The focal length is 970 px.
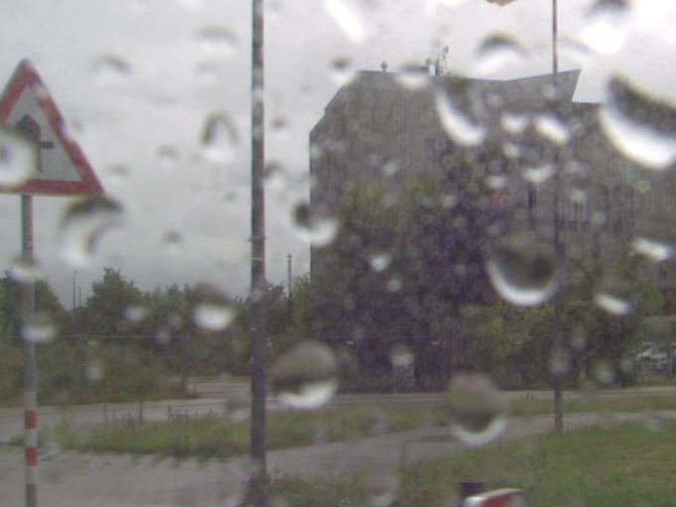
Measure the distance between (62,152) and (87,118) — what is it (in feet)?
1.11

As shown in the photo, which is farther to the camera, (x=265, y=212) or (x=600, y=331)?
(x=600, y=331)

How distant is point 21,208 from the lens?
5766 millimetres

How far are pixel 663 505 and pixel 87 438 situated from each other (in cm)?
1142

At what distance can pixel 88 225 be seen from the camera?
19.6ft

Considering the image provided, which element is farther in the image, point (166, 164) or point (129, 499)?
point (129, 499)

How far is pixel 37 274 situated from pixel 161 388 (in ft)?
90.1

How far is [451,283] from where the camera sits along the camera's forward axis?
2296 cm

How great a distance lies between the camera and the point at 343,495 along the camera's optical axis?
878 centimetres

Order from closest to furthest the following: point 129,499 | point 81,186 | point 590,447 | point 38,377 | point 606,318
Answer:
point 81,186
point 129,499
point 590,447
point 38,377
point 606,318

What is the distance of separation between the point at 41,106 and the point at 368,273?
35.0 meters

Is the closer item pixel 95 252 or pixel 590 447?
pixel 95 252

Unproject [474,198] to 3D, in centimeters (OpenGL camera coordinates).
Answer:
(335, 126, -2394)

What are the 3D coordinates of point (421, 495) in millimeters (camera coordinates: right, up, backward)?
(689, -1919, -7875)

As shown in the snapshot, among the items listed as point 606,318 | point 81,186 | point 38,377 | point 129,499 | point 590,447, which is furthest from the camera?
point 606,318

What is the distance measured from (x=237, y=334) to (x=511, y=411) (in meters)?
48.4

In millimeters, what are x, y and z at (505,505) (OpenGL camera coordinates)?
(1364, -1968, -7730)

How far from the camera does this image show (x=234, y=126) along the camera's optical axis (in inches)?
228

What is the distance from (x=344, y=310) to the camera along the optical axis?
39.2 meters

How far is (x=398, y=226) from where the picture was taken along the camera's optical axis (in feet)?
135

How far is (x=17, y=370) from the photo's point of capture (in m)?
32.4

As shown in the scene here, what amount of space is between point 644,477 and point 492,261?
13.8 m

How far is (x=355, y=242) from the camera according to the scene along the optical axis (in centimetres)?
4030
